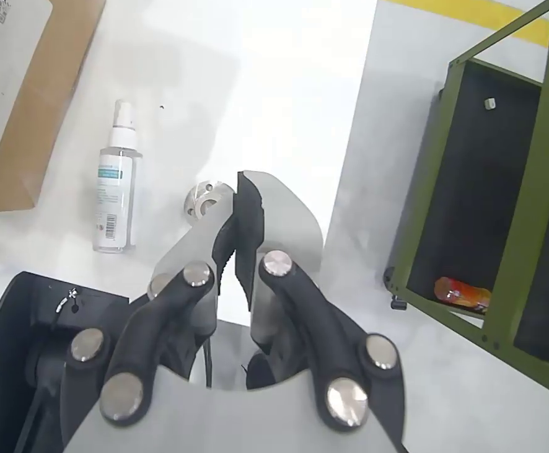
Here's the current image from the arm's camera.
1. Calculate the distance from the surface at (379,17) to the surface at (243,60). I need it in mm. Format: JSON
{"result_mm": 876}
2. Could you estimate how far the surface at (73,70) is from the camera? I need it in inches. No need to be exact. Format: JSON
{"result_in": 10}
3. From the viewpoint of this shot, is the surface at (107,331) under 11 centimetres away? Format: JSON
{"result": true}
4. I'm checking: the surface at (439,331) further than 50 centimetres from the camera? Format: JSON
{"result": true}
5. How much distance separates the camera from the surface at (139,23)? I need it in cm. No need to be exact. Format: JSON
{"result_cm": 27}
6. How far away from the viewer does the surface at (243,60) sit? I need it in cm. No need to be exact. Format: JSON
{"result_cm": 28}
